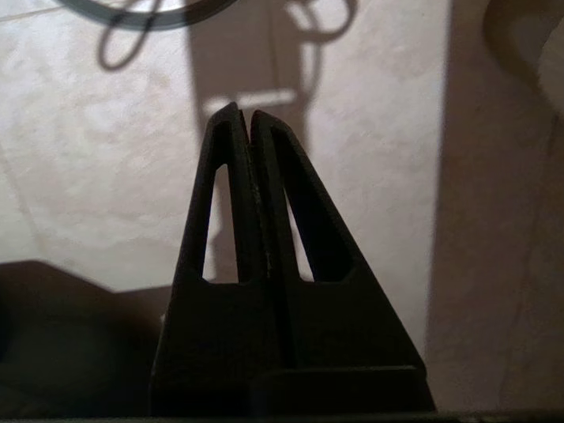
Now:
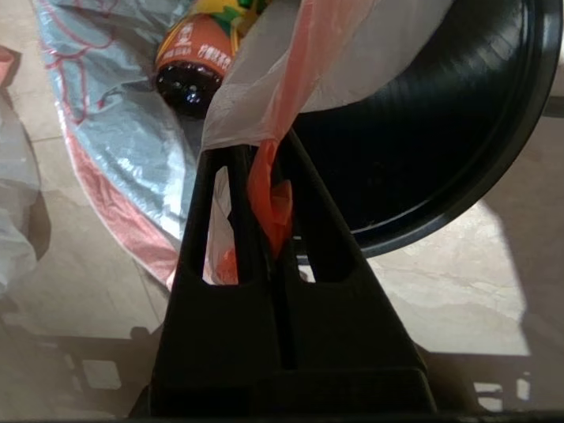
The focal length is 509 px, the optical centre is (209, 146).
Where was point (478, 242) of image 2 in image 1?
[133, 175]
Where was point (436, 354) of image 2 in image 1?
[121, 294]
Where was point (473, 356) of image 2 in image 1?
[154, 289]
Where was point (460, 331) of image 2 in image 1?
[138, 267]
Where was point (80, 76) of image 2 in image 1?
out of view
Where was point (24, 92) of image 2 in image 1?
out of view
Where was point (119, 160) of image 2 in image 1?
out of view
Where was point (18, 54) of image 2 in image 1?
out of view
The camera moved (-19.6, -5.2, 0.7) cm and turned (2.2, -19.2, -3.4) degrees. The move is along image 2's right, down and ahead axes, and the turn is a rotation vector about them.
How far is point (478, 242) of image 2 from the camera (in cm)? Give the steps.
Same point in image 1: (133, 175)
Lens distortion: small
With the camera's turn undone = (133, 175) rotated by (-2.2, 19.2, 3.4) degrees = (303, 196)
Parallax in x = 303 − 478 = -175 px
Pixels from centre = 303 − 209 = 94 px
Depth = (focal length × move right − pixels from centre × move ahead) ÷ parallax = (509 × (-19.6) − 94 × 0.7) ÷ (-175) = (-9976.4 − 65.8) ÷ (-175) = -10042.2 ÷ (-175) = 57.4 cm
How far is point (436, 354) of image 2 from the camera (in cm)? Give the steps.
Same point in image 1: (121, 294)
Lens distortion: small
With the camera's turn undone = (121, 294) rotated by (-2.2, 19.2, 3.4) degrees = (284, 314)
Parallax in x = 284 − 436 = -152 px
Pixels from centre = 284 − 209 = 75 px
Depth = (focal length × move right − pixels from centre × move ahead) ÷ parallax = (509 × (-19.6) − 75 × 0.7) ÷ (-152) = (-9976.4 − 52.5) ÷ (-152) = -10028.9 ÷ (-152) = 66.0 cm
